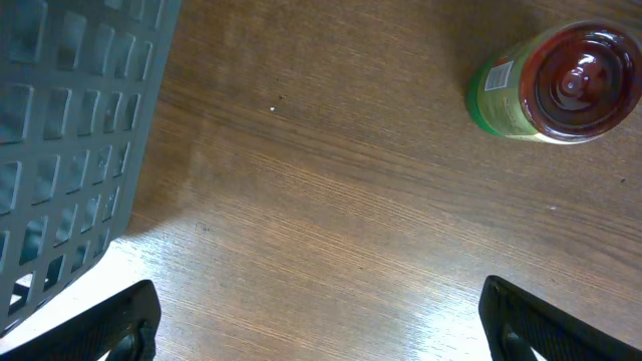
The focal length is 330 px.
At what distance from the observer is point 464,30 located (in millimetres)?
252

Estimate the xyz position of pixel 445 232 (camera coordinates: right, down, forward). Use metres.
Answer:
(0.107, 0.044, 0.281)

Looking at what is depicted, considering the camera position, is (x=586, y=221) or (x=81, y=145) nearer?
(x=81, y=145)

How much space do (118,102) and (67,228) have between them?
0.087m

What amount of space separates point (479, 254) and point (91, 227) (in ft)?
1.010

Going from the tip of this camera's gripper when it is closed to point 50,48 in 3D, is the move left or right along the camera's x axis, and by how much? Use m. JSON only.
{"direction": "left", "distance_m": 0.120}

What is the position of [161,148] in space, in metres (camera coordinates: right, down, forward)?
(-0.145, -0.029, 0.292)

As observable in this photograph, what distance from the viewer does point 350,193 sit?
28.3 centimetres

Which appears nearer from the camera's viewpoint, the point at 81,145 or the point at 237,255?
the point at 81,145

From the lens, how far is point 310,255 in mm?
297

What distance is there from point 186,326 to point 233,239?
0.107 meters

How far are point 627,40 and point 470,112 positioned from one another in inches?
3.89

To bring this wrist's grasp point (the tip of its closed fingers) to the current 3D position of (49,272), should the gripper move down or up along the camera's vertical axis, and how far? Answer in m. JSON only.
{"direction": "down", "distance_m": 0.025}

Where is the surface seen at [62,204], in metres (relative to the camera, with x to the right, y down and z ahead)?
(-0.153, 0.013, 0.190)

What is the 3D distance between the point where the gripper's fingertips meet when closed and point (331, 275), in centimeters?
21.0

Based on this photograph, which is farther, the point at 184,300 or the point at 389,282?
the point at 184,300

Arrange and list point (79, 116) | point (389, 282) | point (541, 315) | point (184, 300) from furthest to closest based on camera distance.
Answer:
point (184, 300)
point (389, 282)
point (79, 116)
point (541, 315)

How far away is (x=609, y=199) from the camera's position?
0.861 ft

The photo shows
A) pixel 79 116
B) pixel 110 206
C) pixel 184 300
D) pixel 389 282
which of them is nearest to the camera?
pixel 79 116

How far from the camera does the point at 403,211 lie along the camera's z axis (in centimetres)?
28.1

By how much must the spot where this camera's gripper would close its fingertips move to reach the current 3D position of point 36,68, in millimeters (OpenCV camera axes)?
(-123, -83, 44)

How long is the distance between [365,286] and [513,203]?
0.145 meters

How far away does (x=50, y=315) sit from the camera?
336 millimetres

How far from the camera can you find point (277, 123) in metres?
0.279

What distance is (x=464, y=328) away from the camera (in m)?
0.294

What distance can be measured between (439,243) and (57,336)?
0.881 feet

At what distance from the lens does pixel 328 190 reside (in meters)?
0.284
